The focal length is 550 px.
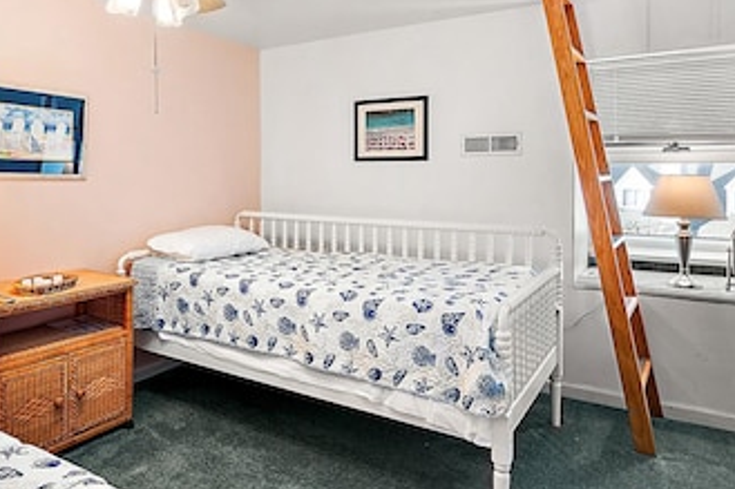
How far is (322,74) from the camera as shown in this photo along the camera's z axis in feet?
12.8

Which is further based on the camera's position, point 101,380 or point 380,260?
point 380,260

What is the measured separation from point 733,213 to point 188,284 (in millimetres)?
2927

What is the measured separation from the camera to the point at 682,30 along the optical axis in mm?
3065

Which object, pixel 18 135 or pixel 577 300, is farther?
pixel 577 300

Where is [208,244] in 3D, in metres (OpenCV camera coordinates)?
(-0.95, -0.01, 3.11)

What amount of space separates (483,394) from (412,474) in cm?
64

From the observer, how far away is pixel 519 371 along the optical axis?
2.37m

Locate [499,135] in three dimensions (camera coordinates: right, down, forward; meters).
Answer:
(0.74, -0.68, 3.45)

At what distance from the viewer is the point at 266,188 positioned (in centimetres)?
424

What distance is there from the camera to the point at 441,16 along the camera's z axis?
3.41 m

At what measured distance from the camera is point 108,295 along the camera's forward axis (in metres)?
2.70

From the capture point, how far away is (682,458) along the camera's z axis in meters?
2.92

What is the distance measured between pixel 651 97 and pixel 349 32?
181 centimetres

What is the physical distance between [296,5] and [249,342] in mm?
1918

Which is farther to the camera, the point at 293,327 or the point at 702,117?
the point at 702,117

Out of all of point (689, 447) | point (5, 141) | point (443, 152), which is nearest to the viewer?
point (5, 141)

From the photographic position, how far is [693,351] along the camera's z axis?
10.8 feet

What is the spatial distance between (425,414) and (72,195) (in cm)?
210

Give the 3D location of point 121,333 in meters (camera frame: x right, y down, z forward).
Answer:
(-1.25, 0.44, 2.63)

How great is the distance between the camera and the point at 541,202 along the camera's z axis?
3.40 metres

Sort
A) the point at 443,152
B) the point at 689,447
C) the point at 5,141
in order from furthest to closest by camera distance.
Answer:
1. the point at 443,152
2. the point at 689,447
3. the point at 5,141

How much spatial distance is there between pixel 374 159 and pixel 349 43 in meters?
0.84
